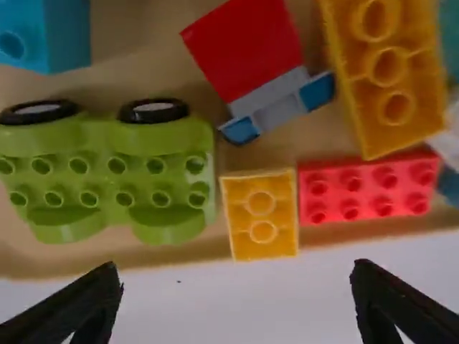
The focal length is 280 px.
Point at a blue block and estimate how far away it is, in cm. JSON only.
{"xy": [50, 36], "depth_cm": 9.1}
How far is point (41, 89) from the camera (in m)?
0.13
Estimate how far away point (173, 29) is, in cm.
11.2
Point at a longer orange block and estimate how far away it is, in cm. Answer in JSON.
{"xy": [387, 68], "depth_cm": 9.9}
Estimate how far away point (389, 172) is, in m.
0.13
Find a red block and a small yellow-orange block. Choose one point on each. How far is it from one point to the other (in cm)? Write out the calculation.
Red block: pixel (367, 188), depth ≈ 13.2 cm
Small yellow-orange block: pixel (259, 216), depth ≈ 12.8 cm
Gap in the image plane ≈ 5.3 cm
Depth gap = 13.2 - 12.8 = 0.4 cm
Straight-line distance = √(gap in the image plane² + depth gap²) = √(5.3² + 0.4²) = 5.3 cm
